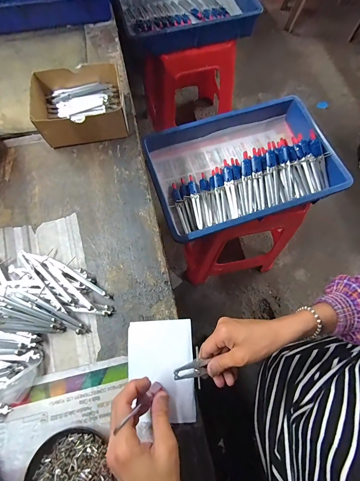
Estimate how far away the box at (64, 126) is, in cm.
49.1
